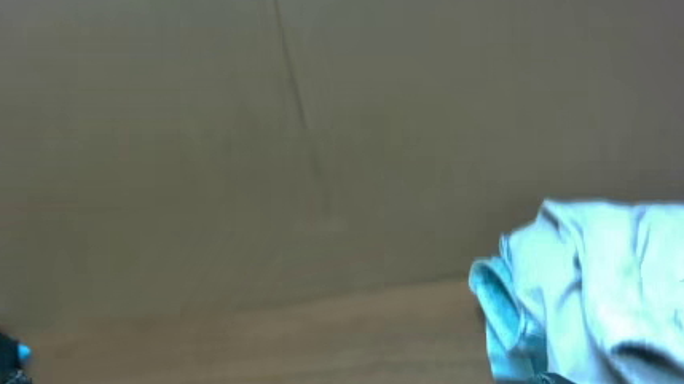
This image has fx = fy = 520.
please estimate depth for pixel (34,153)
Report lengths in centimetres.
~64.3 centimetres

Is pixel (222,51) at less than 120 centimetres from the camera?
yes

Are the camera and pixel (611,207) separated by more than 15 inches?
yes

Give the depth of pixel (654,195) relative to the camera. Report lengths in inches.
~24.2 inches

